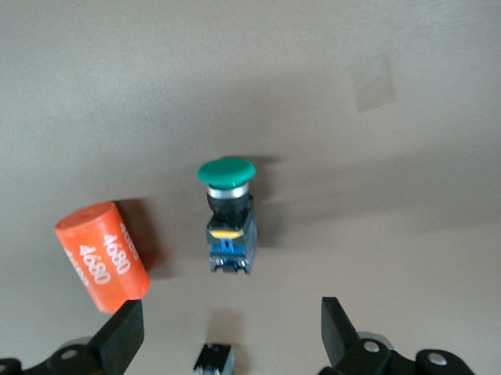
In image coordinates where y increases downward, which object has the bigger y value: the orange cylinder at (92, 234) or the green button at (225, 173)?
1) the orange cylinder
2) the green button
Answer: 1
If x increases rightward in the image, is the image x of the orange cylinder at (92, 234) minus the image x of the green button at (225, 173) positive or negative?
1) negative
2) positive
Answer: 1
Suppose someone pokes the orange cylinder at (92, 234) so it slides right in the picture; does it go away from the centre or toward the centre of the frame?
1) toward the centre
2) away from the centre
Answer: 1
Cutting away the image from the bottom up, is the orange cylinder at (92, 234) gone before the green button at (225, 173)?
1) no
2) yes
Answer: 2
